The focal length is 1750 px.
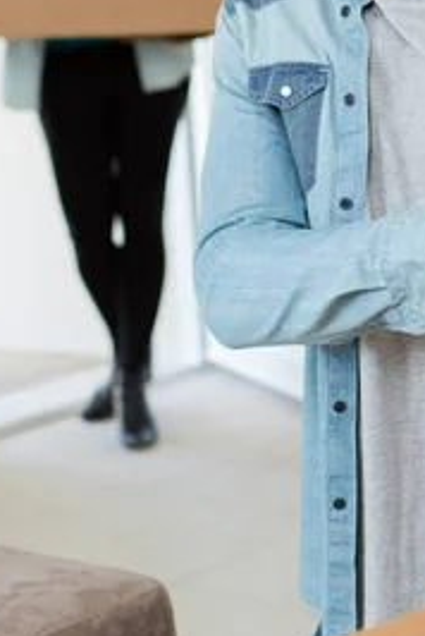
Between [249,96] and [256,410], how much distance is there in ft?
9.29

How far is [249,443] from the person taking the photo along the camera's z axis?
13.0 feet

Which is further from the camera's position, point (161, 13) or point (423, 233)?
point (161, 13)

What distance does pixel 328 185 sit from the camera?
143cm

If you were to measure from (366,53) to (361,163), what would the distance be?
0.09m

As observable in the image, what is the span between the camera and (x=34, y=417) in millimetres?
4270

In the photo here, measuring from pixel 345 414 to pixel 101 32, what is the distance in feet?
7.24

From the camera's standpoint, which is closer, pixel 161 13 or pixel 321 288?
pixel 321 288

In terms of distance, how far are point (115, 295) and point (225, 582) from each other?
41.3 inches

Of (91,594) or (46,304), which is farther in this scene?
(46,304)

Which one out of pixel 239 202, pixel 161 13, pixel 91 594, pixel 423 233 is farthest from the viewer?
pixel 161 13

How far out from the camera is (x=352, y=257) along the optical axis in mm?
1230

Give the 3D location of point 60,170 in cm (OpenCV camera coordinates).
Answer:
(-33, -32, 386)

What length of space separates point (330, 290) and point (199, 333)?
11.2ft

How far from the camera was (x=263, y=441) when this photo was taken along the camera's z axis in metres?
3.98

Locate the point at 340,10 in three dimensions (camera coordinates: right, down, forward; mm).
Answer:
(106, -254, 1436)

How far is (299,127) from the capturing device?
144cm

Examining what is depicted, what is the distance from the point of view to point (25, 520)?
356 cm

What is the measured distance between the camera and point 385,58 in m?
1.43

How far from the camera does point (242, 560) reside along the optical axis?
323 cm

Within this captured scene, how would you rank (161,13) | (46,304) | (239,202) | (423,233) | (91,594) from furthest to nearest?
1. (46,304)
2. (161,13)
3. (91,594)
4. (239,202)
5. (423,233)

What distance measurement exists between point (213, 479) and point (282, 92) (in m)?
2.34

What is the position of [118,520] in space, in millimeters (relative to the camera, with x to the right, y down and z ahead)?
(-186, 399, 3508)
